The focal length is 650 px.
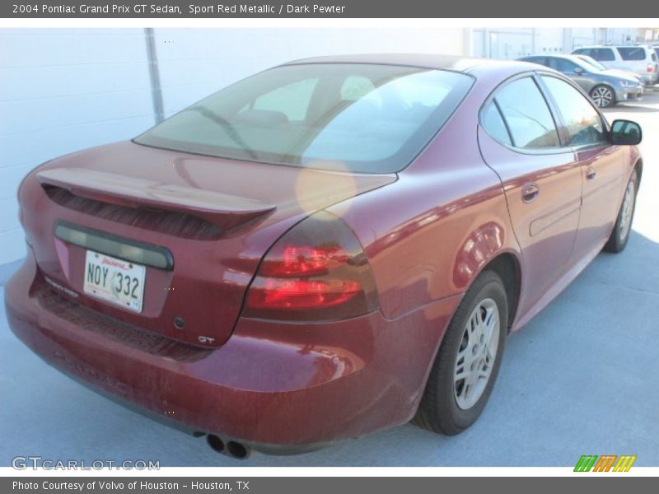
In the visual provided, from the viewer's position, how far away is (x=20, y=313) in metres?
2.53

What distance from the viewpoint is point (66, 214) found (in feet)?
7.75

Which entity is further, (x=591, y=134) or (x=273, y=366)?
(x=591, y=134)

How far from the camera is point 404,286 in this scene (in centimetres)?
215

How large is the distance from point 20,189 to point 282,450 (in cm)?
159

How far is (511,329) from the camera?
3.15m

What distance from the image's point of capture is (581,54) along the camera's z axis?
1950 cm

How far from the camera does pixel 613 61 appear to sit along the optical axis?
814 inches

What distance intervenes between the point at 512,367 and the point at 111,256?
2.13 meters

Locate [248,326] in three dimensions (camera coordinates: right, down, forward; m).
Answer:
(-0.25, 0.24, 1.98)

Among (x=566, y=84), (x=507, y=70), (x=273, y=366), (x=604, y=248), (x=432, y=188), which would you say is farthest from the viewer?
(x=604, y=248)

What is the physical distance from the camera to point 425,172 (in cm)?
243

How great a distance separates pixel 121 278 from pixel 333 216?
2.50ft

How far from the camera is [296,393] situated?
1.93 metres

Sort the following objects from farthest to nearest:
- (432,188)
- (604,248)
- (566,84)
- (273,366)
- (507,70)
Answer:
(604,248)
(566,84)
(507,70)
(432,188)
(273,366)

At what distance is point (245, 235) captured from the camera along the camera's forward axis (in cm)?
196

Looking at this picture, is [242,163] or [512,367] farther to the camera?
[512,367]

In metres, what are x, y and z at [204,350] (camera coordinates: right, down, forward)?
(-0.39, 0.33, 2.04)

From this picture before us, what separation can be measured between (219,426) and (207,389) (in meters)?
0.13

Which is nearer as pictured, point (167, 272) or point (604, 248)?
point (167, 272)

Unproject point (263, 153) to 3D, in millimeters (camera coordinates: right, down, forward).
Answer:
(-263, -371, 2562)

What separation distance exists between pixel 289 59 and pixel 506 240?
4.96 metres

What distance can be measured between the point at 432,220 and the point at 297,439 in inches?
34.7
